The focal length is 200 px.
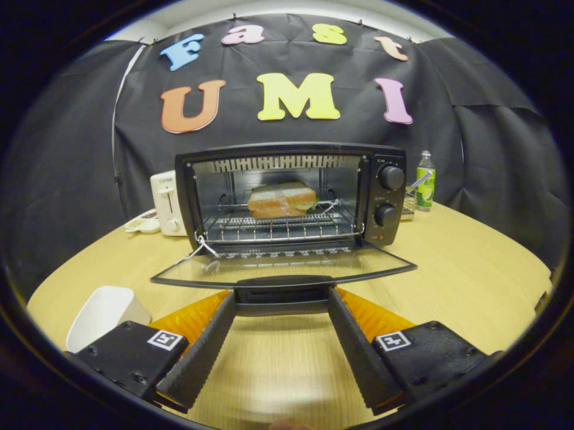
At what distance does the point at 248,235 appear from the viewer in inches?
12.25

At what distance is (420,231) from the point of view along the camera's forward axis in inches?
15.12

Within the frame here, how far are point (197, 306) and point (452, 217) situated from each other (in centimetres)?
68.3

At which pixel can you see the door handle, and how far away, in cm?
(282, 294), 14.3 cm

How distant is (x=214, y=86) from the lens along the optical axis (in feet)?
2.197

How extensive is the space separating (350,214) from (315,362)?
0.253 meters

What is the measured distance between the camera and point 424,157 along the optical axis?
47.2cm

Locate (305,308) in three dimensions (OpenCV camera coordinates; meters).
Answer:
(0.014, 0.084, 0.136)

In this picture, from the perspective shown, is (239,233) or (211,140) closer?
(239,233)

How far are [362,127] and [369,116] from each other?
0.263 feet

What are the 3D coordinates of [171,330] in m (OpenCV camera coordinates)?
(-0.063, 0.071, 0.074)

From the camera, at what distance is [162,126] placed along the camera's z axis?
67.5 centimetres

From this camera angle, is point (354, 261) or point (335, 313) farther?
point (354, 261)

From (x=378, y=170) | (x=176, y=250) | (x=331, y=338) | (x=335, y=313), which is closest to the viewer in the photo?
(x=335, y=313)

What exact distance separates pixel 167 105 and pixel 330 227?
96.4 centimetres

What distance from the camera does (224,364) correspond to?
0.122m

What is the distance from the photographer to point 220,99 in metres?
0.690

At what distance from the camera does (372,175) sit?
249mm
